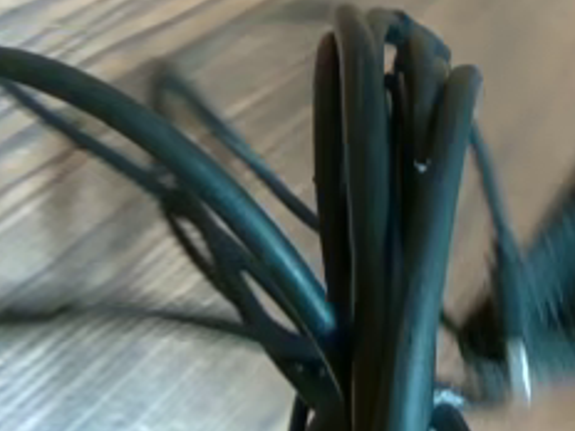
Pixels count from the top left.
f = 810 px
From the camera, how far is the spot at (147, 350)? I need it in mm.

260 mm

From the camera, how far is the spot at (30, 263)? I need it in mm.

239 mm

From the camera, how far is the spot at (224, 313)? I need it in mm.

277 mm

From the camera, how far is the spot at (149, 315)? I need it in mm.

261 mm

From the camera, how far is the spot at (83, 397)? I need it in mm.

249 mm

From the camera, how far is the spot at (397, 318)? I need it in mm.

83 mm

